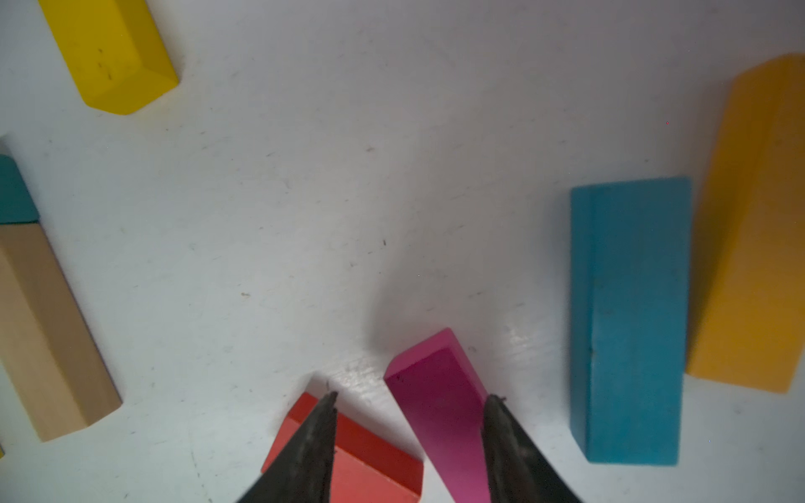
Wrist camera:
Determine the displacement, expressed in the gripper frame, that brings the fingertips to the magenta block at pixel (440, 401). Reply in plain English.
It needs 0.8 cm right, 0.3 cm up and 0.2 cm forward.

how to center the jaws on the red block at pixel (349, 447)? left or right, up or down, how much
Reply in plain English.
Adjust 2.6 cm left and 2.7 cm down.

